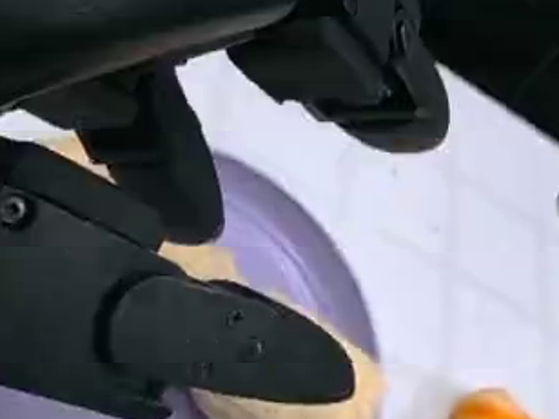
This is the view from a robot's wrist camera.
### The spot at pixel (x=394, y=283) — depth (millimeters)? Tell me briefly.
Maybe 422 mm.

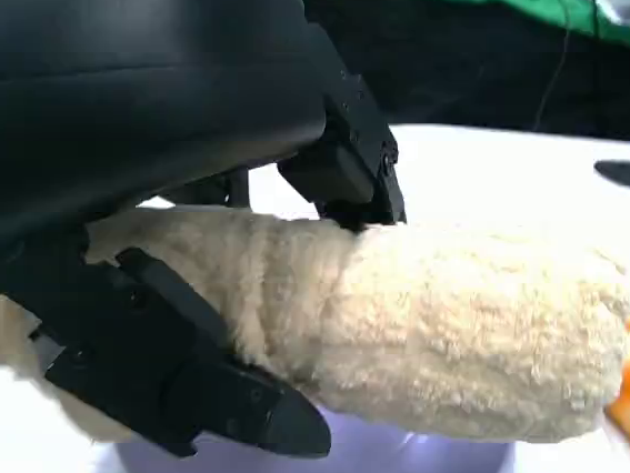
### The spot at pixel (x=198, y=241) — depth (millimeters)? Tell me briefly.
Maybe 109 mm.

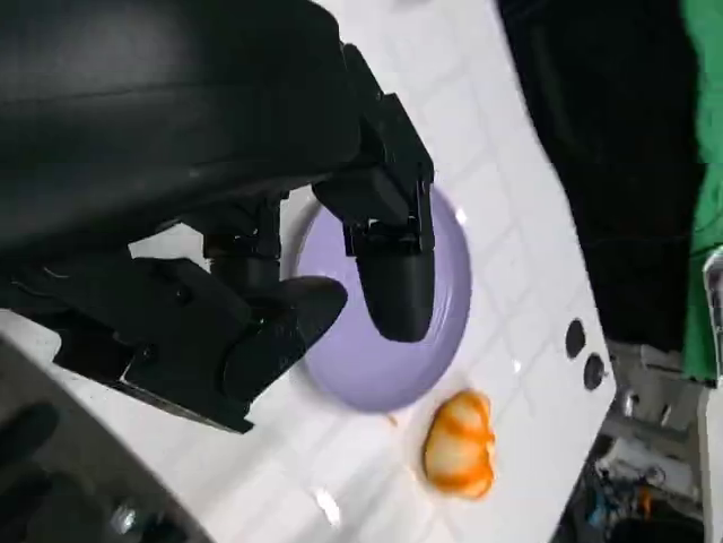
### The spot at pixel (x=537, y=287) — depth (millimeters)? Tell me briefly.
Maybe 545 mm.

